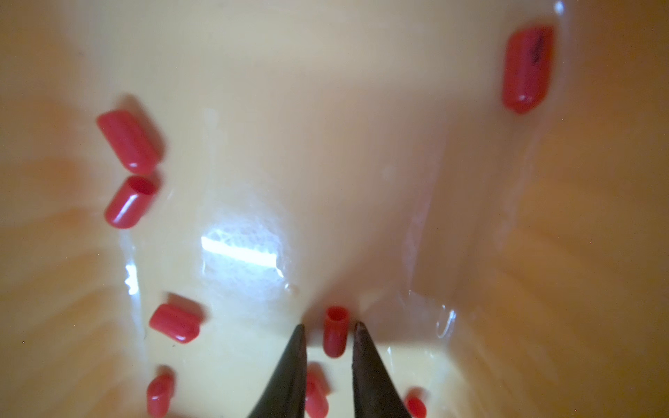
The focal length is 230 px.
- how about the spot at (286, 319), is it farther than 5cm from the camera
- Yes.
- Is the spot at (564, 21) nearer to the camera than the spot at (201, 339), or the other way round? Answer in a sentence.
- Between the spot at (564, 21) and the spot at (201, 339), the nearer to the camera turns out to be the spot at (564, 21).
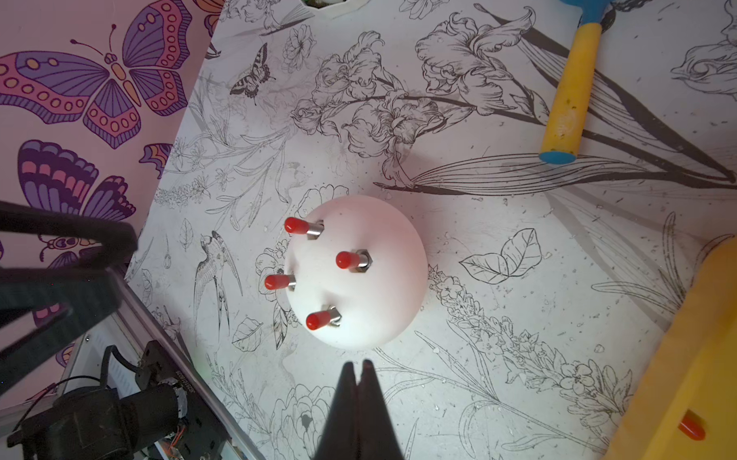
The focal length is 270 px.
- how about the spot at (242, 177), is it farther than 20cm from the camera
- Yes.
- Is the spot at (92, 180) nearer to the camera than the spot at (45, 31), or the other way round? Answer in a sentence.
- Between the spot at (92, 180) and the spot at (45, 31), the nearer to the camera turns out to be the spot at (45, 31).
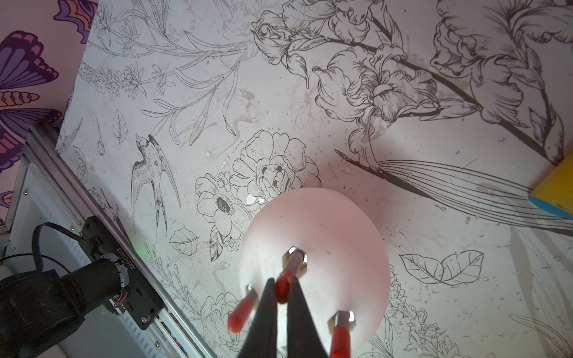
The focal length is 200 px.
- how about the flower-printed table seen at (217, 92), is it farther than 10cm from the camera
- Yes.
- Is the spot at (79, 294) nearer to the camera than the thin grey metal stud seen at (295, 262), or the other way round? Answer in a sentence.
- Between the spot at (79, 294) and the thin grey metal stud seen at (295, 262), the nearer to the camera turns out to be the thin grey metal stud seen at (295, 262).
